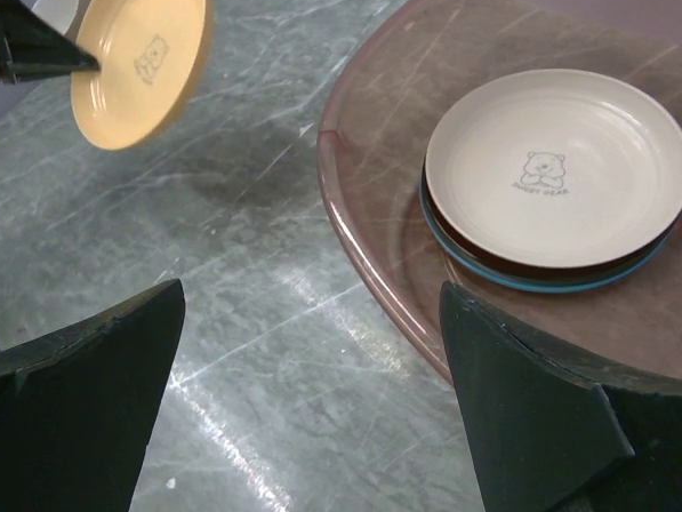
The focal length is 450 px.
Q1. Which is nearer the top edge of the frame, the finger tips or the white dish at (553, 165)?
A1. The white dish at (553, 165).

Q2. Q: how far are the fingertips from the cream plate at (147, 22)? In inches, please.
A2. 16.2 inches.

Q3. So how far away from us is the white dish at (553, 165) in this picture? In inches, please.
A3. 15.1 inches.

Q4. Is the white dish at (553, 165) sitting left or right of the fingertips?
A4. Right.

